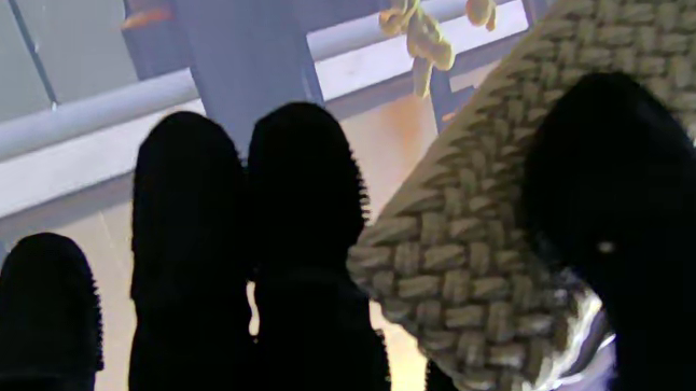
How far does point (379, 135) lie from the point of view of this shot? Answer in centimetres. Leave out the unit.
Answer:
45.5
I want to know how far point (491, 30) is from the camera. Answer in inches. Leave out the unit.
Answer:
20.6
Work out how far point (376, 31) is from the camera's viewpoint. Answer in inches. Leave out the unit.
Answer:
17.7
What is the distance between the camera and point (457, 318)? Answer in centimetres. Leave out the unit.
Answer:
8.7
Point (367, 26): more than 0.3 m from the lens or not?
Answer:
yes
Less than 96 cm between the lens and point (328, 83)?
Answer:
yes
